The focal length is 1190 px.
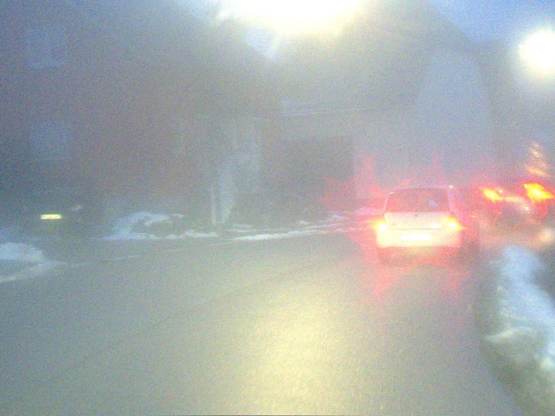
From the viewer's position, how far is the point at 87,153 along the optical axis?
117ft

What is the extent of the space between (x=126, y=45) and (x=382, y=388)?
27.3 metres

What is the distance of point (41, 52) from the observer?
36445mm

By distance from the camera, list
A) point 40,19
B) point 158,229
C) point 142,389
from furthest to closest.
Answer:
point 40,19, point 158,229, point 142,389

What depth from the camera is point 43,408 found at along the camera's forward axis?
7.95 metres

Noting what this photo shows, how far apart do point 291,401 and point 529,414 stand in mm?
1637

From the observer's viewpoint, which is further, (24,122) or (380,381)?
(24,122)

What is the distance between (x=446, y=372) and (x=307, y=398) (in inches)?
68.9

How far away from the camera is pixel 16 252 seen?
21.7 meters

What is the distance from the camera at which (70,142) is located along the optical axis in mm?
36052

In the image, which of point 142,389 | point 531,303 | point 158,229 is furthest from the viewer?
point 158,229

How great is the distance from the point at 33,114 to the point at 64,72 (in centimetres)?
165

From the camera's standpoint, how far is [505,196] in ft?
109

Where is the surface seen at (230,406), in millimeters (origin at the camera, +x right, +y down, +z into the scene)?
(-324, 1367, 8223)

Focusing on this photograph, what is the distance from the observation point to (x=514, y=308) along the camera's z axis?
13.5m

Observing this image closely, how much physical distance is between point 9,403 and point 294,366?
2.63 m

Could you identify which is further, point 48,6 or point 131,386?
point 48,6

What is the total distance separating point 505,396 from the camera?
880cm

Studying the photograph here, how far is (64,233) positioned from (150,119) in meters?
6.09

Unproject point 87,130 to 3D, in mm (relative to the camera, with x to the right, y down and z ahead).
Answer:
(-5716, -2320, 35758)

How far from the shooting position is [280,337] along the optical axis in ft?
39.3

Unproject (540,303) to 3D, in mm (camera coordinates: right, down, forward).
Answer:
(3071, 1110, 13927)

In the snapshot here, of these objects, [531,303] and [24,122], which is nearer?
[531,303]
